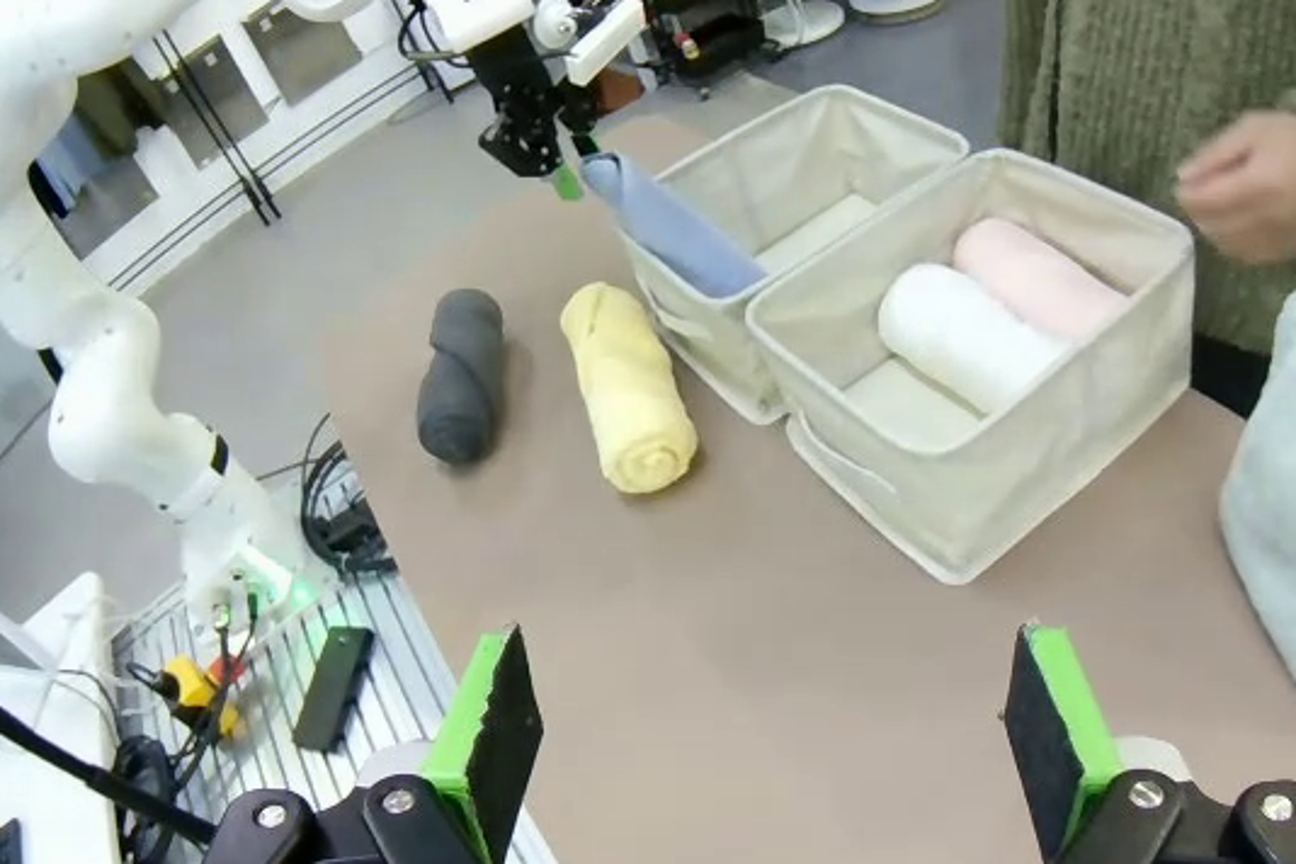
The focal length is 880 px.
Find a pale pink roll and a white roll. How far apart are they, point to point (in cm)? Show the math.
Pale pink roll: at (1013, 263), depth ~ 69.9 cm
White roll: at (942, 324), depth ~ 67.9 cm
Offset across the image ~ 8.4 cm
Depth offset = 69.9 - 67.9 = 2.0 cm
Distance = sqrt(offset across the image**2 + depth offset**2) = sqrt(8.4**2 + 2.0**2) = 8.6 cm
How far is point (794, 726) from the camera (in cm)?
56.9
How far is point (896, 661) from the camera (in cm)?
58.0
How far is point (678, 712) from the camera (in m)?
0.60
